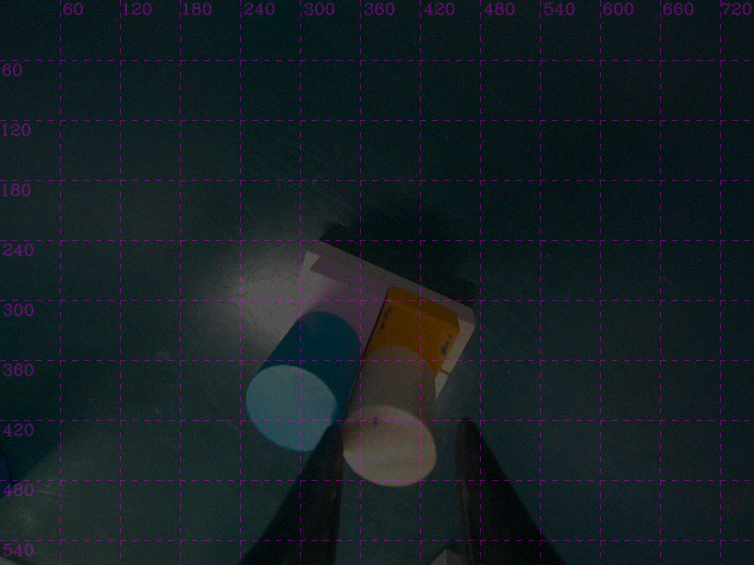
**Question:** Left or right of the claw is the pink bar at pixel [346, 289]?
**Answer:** left

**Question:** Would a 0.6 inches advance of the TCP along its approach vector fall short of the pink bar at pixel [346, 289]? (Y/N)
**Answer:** Y

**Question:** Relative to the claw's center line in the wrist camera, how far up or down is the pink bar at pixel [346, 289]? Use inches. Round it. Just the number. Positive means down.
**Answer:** -1

